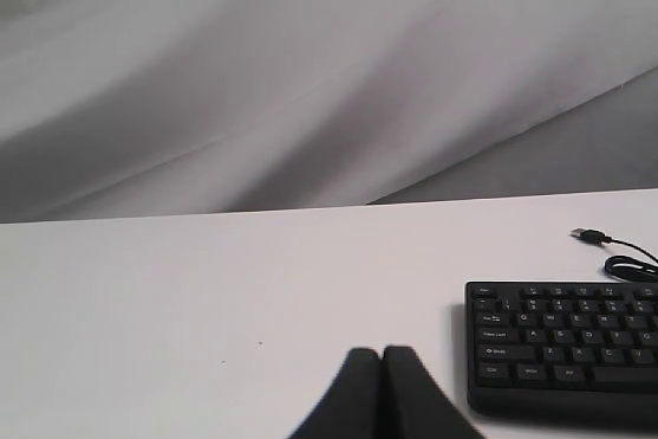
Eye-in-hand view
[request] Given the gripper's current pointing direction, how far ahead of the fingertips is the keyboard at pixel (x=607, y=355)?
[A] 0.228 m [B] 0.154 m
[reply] A
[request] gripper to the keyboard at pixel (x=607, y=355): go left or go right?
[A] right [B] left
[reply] A
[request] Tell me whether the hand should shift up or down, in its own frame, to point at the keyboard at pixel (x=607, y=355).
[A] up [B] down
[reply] B
